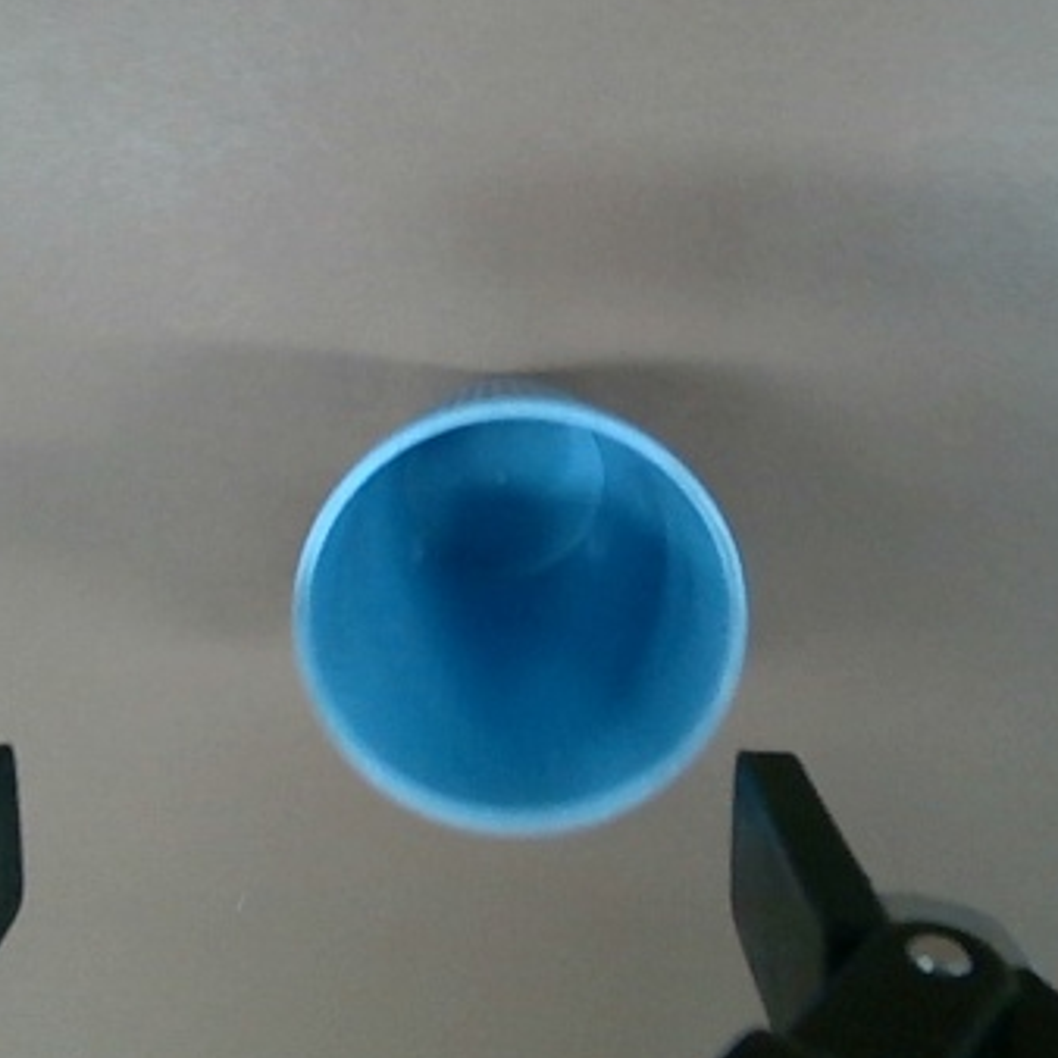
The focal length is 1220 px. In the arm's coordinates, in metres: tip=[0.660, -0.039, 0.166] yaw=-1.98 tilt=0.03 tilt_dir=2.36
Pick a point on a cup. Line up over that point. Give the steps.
Cup: at (521, 586)
Where the gripper would land: (418, 533)
Gap right in the picture ≈ 0.026 m
Gap up in the picture ≈ -0.015 m
Picture right, in the arm's axes = (cos(yaw), sin(yaw)) = (cos(-1.98), sin(-1.98)) = (-0.398, -0.917)
Picture up, in the arm's axes = (-sin(yaw), cos(yaw)) = (0.917, -0.398)
Move = gap right × picture right + gap up × picture up = 0.026 × (-0.398, -0.917) + (-0.015) × (0.917, -0.398) = (-0.024, -0.018) m
Goal = tip + move = (0.660, -0.039) + (-0.024, -0.018) = (0.636, -0.057) m
Length of the move = √((-0.024)² + (-0.018)²) = 0.030 m
Lined up to begin with (within 0.02 m)? 0.030 ≥ 0.02, so no
